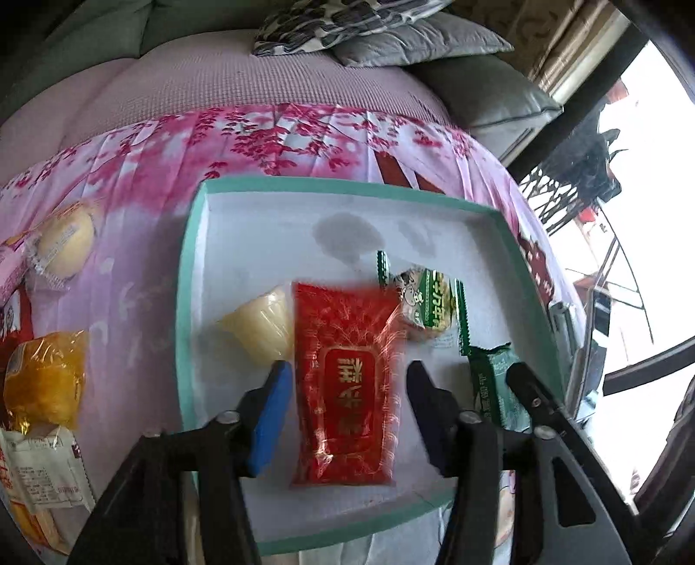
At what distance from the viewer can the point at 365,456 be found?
10.7 cm

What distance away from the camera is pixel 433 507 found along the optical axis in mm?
122

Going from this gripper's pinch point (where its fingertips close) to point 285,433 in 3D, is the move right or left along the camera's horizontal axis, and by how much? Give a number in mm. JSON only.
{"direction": "left", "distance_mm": 36}

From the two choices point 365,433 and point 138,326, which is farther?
point 138,326

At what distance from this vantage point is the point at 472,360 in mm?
189

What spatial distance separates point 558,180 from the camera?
89.6cm

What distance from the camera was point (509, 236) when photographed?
0.245 meters

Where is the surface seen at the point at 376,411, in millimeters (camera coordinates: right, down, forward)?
(14, 51, 114)

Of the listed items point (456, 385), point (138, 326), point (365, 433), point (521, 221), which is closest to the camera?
point (365, 433)

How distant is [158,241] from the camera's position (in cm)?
16.0

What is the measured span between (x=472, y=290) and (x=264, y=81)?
0.391 m

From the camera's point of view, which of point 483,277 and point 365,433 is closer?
point 365,433

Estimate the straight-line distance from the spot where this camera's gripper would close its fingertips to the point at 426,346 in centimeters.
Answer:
8.4

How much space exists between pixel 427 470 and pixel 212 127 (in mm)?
374

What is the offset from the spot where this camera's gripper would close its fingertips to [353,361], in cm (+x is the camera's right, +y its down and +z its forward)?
(0.3, -0.7, -1.4)

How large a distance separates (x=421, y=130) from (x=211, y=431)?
413 mm

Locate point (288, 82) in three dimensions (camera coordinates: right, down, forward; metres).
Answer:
(-0.085, -0.318, 0.289)

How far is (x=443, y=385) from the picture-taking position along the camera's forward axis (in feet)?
0.596

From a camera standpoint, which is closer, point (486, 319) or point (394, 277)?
point (394, 277)

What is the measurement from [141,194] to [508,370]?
1.035ft

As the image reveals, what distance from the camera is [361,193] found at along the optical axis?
0.205m

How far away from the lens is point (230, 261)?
170 mm

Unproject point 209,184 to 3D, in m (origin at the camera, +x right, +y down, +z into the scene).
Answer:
(-0.096, -0.080, 0.157)

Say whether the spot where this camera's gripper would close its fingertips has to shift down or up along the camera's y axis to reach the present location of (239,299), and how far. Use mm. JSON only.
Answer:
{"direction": "up", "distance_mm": 34}

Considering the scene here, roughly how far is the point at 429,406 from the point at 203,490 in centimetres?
7.5

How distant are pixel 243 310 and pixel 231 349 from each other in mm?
39

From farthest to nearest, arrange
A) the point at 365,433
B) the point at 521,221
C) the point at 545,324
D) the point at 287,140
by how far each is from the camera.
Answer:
1. the point at 521,221
2. the point at 287,140
3. the point at 545,324
4. the point at 365,433
